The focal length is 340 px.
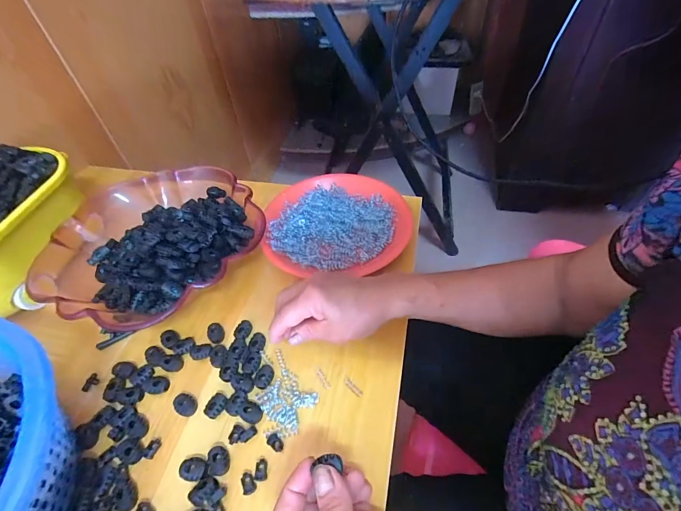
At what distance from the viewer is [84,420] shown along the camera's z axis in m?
0.32

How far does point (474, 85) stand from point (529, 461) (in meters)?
1.47

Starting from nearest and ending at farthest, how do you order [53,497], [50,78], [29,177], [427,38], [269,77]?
[53,497], [29,177], [50,78], [427,38], [269,77]

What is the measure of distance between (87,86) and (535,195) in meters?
1.26

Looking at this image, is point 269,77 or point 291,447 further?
point 269,77

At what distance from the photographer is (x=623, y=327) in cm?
20.4

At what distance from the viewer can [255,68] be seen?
3.777 ft

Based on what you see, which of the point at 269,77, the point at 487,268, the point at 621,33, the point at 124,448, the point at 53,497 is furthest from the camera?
the point at 269,77

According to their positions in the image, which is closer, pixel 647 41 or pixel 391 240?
pixel 391 240

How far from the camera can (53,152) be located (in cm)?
45.1

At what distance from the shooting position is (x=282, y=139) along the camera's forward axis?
1.42 meters

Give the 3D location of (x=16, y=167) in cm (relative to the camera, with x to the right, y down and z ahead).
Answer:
(-39.1, -10.6, 41.2)

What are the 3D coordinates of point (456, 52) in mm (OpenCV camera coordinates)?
(465, -814, 1371)

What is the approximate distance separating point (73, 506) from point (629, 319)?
1.395ft

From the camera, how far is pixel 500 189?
1163 mm

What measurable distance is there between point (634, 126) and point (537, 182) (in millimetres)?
269

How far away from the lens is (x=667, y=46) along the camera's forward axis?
2.402 feet

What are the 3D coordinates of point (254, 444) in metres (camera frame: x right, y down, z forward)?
(-0.075, 0.164, 0.297)

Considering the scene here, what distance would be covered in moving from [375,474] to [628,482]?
173 mm

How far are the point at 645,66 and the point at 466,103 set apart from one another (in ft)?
2.50

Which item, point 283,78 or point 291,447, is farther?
point 283,78

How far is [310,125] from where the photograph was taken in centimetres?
141.5

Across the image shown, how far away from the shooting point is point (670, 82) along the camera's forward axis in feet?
2.56
